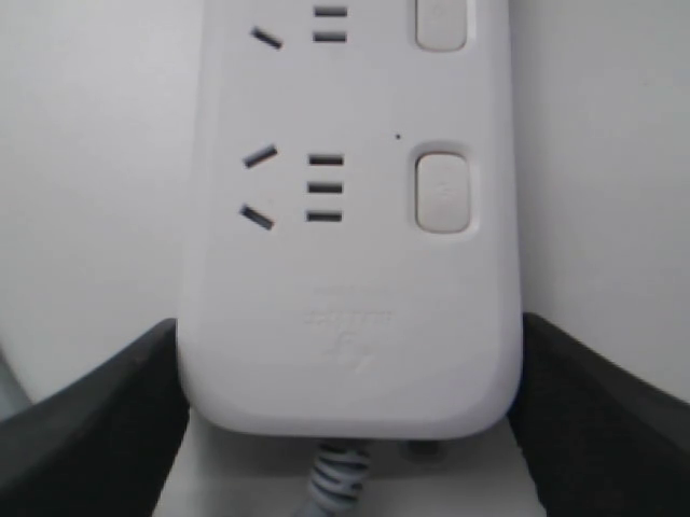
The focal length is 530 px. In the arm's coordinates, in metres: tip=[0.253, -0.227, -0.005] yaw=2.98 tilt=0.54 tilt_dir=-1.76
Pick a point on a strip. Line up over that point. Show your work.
Strip: at (345, 269)
Spot straight below the gripper: (350, 375)
Error right in the image ≈ -0.002 m
Error up in the image ≈ 0.022 m
Image right, in the arm's axes = (cos(yaw), sin(yaw)) = (cos(2.98), sin(2.98)) = (-0.987, 0.161)
Image up, in the arm's axes = (-sin(yaw), cos(yaw)) = (-0.161, -0.987)
Move = error right · image right + error up · image up = -0.002 · (-0.987, 0.161) + 0.022 · (-0.161, -0.987) = (-0.002, -0.022) m
Goal = tip + move = (0.253, -0.227) + (-0.002, -0.022) = (0.251, -0.249) m
Distance to move = √((-0.002)² + (-0.022)²) = 0.022 m
Lined up already (within 0.02 m)? 0.022 ≥ 0.02, so no
